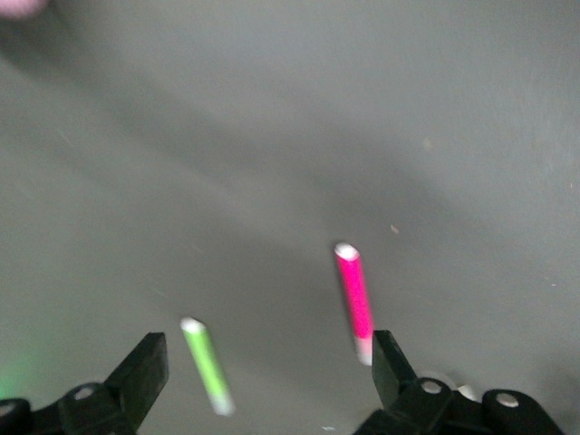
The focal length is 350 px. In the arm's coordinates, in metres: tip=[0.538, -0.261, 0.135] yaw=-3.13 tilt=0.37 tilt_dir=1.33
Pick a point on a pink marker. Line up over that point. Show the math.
Pink marker: pixel (347, 256)
Going straight down, the gripper lands at: (295, 223)
Offset right in the image ≈ 0.045 m
Offset up in the image ≈ -0.028 m
Image right, in the arm's axes = (cos(yaw), sin(yaw)) = (cos(-3.13), sin(-3.13)) = (-1.000, -0.012)
Image up, in the arm's axes = (-sin(yaw), cos(yaw)) = (0.012, -1.000)
Move = offset right × image right + offset up × image up = 0.045 × (-1.000, -0.012) + (-0.028) × (0.012, -1.000) = (-0.045, 0.027) m
New position = tip + move = (0.538, -0.261) + (-0.045, 0.027) = (0.493, -0.234) m
Length of the move = √((-0.045)² + 0.027²) = 0.052 m
Already lined up (within 0.02 m)? 0.052 ≥ 0.02, so no
